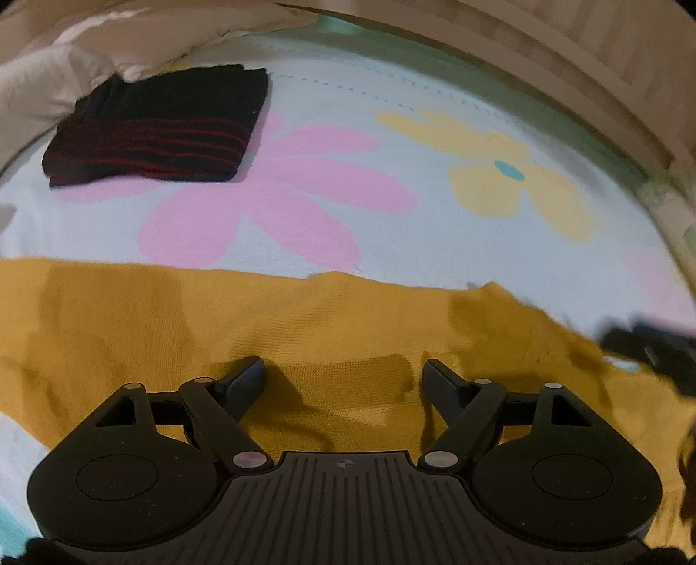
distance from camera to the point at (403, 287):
17.9 cm
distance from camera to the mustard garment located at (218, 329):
14.2 cm
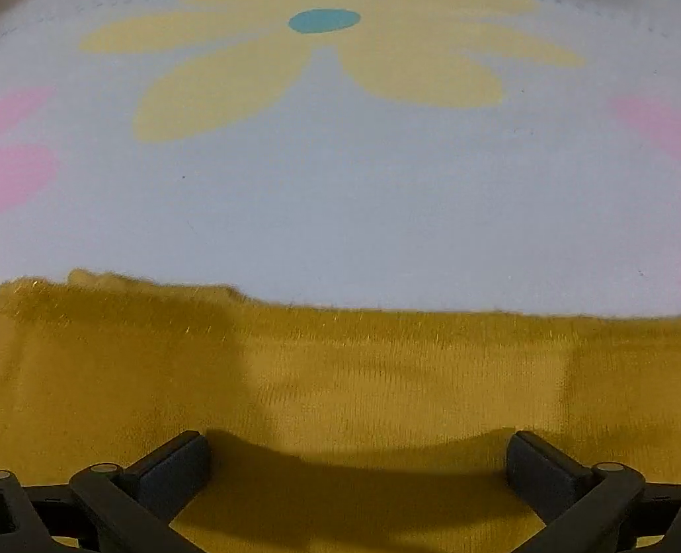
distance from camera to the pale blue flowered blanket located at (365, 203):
19.9 cm
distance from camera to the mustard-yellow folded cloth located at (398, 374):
14.6 cm
